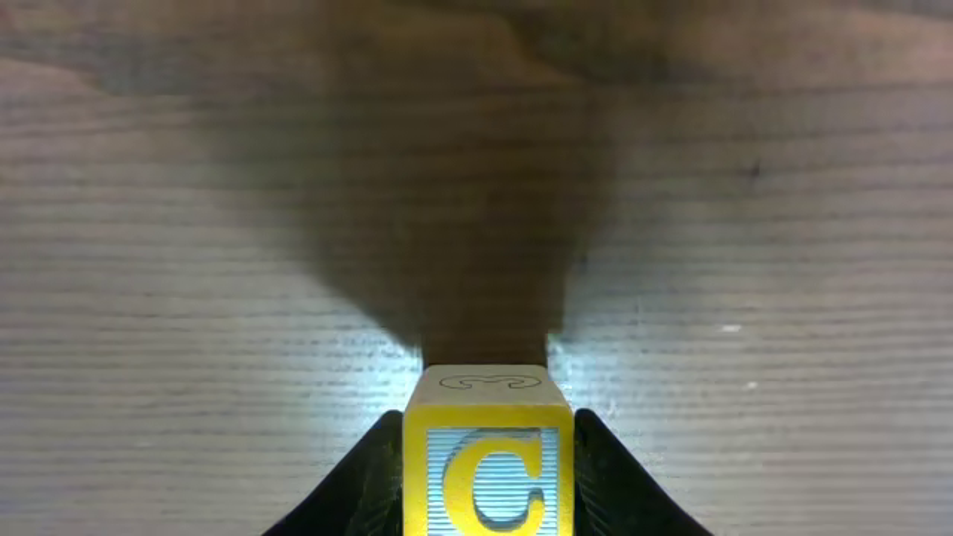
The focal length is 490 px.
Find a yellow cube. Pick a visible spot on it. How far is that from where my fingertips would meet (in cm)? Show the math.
Where the fingertips would meet: at (474, 440), depth ≈ 9.5 cm
Yellow cube: at (487, 417), depth ≈ 8.0 cm
Forward = object depth - fingertip depth = 8.0 - 9.5 = -1.5 cm
Right of the fingertips ≈ 0.2 cm
Down from the fingertips ≈ -0.9 cm
Distance = √(forward² + right² + down²) = √((-1.5)² + 0.2² + (-0.9)²) = 1.8 cm
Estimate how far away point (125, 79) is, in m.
0.089
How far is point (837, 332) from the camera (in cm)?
11.1
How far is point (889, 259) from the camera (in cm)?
10.4
